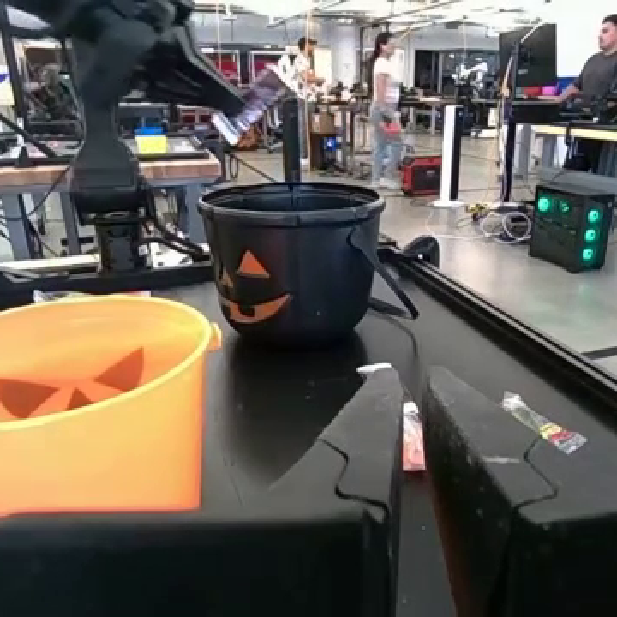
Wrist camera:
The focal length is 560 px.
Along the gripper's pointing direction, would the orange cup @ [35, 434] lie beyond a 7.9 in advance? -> No.
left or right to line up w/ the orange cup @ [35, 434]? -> left
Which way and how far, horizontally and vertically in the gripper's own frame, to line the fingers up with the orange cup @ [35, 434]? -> Left 5.2 in, down 2.5 in.
